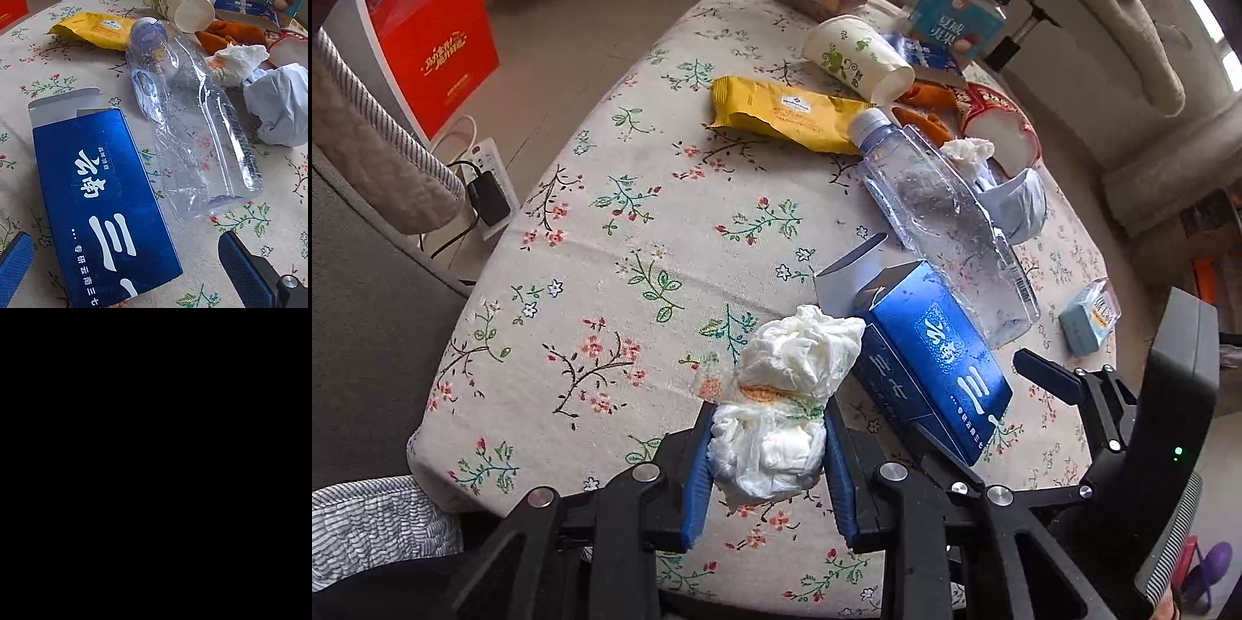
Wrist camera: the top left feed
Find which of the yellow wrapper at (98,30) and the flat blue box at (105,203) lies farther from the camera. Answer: the yellow wrapper
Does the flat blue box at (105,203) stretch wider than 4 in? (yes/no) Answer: no
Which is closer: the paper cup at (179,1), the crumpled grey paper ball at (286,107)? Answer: the crumpled grey paper ball
